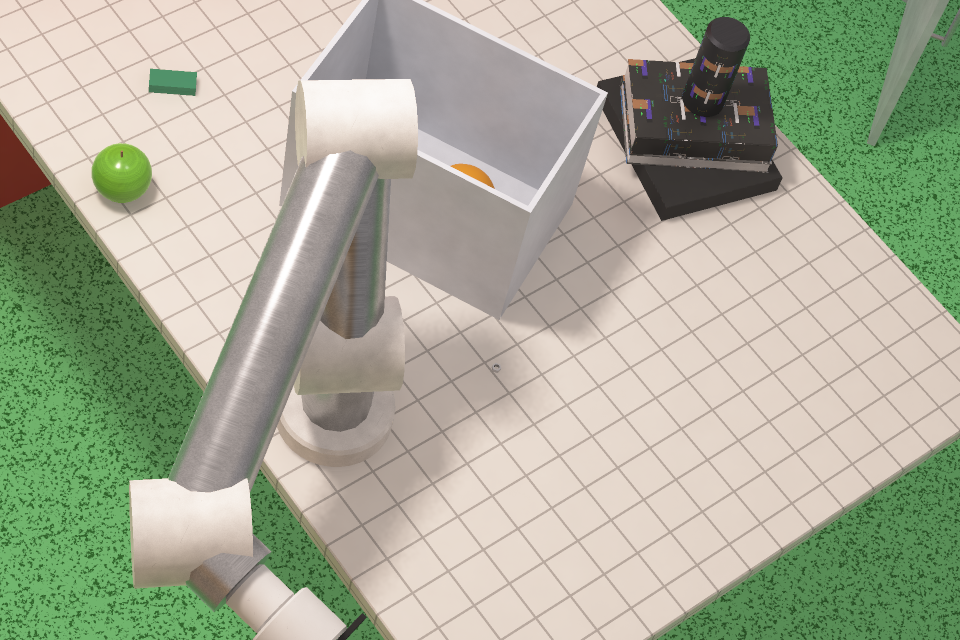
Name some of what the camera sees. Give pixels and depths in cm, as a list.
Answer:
- can [715, 66]: 242.4 cm
- book [691, 132]: 249.2 cm

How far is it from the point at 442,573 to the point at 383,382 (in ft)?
0.75

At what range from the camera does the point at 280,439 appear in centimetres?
227.3

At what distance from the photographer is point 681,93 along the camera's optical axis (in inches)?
99.34

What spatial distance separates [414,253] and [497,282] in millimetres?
109

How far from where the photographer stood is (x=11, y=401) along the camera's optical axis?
2990 mm

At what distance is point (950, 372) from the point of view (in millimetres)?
2457

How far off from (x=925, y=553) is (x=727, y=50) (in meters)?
1.03

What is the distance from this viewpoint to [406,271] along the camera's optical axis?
2417mm

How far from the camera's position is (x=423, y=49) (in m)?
2.41

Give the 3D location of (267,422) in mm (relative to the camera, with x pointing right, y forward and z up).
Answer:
(-203, 1942, -98)

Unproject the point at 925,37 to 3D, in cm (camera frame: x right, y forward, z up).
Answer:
(71.2, 325.5, 45.2)

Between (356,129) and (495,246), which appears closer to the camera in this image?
(356,129)

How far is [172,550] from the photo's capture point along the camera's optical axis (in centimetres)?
188.4

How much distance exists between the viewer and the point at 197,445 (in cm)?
192.2

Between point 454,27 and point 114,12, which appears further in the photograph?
point 114,12

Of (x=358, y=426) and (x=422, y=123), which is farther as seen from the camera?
(x=422, y=123)

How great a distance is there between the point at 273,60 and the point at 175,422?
2.249ft
